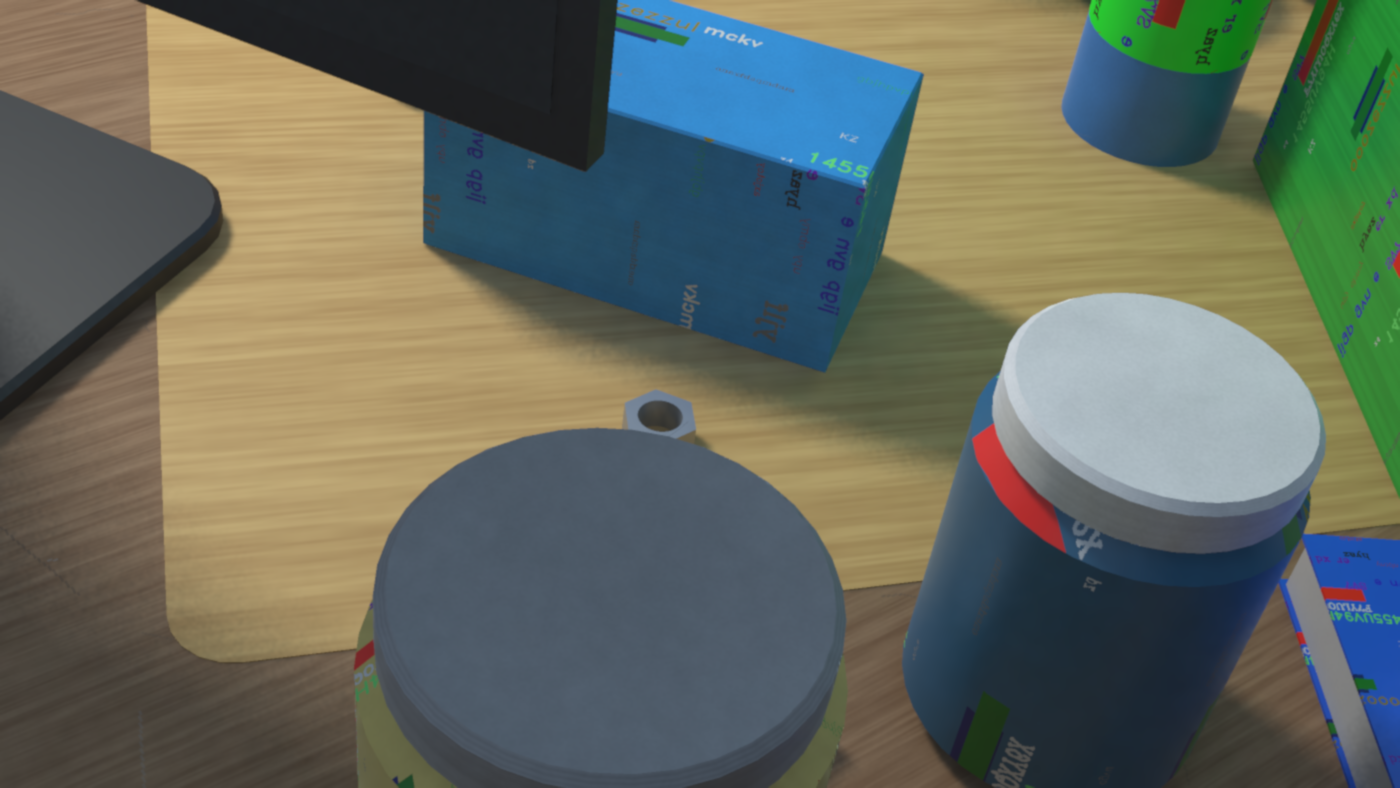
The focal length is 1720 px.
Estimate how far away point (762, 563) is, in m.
0.284
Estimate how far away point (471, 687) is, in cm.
25.9
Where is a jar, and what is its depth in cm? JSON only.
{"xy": [1109, 542], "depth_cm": 35.7}
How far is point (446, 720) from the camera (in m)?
0.255
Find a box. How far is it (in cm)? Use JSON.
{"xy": [699, 183], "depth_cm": 49.5}
